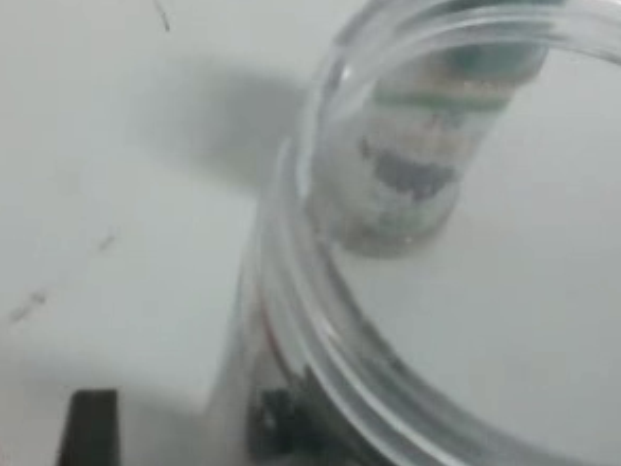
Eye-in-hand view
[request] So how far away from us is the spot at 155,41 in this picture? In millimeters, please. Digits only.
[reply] 348
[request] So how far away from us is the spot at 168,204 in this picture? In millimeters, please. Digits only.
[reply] 325
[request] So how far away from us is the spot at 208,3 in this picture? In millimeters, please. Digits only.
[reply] 357
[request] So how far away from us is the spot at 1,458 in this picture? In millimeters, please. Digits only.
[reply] 287
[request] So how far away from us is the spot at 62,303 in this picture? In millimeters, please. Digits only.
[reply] 307
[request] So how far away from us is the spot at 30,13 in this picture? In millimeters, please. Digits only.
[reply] 345
